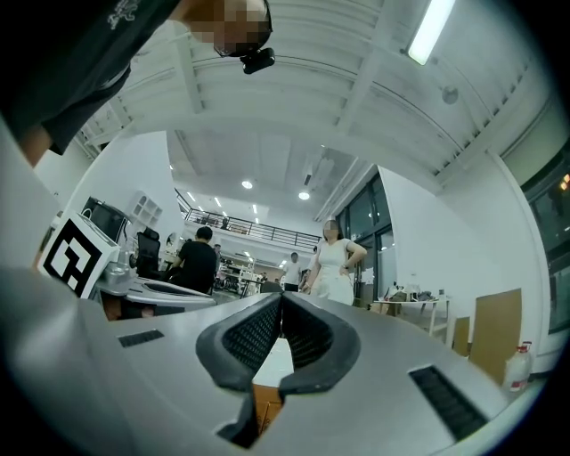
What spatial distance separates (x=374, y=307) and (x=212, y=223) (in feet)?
23.572

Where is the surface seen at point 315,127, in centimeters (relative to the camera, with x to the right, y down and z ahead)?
(36.1, -106.5, 127.9)

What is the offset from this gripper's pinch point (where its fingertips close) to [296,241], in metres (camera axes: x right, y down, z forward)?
(0.677, 0.899, 6.759)

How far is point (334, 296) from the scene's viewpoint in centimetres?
97.1

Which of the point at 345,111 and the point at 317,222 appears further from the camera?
the point at 317,222

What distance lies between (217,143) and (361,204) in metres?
6.240

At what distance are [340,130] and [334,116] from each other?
0.644 feet

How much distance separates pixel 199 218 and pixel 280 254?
4.633m

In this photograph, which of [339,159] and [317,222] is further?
[317,222]

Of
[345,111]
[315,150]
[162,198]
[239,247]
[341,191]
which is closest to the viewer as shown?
[345,111]

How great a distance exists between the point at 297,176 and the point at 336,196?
76.42 inches

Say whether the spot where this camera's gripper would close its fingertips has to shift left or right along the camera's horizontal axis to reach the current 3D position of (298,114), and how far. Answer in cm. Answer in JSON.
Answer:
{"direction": "right", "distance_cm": 19.0}

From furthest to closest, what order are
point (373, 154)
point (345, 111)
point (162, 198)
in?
point (162, 198) → point (373, 154) → point (345, 111)

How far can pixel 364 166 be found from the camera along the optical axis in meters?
3.881

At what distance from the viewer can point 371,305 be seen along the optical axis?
7.110ft

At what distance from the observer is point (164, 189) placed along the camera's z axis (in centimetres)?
319.0

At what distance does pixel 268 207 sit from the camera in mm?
7240

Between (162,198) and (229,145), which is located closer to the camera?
(162,198)

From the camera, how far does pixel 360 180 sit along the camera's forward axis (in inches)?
163.21

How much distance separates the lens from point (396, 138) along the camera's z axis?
123.6cm

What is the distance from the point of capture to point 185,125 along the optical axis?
1348 mm

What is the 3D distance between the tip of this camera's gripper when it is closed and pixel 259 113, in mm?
1778

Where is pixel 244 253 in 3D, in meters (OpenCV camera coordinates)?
(-1.976, 1.526, 6.581)

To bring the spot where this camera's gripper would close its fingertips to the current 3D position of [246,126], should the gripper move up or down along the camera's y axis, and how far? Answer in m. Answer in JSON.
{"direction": "up", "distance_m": 1.215}

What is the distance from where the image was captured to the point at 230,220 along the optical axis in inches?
265.15

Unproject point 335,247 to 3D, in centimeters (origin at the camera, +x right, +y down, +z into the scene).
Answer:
(49.6, 22.6, 121.4)

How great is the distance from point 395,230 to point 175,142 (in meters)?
8.705
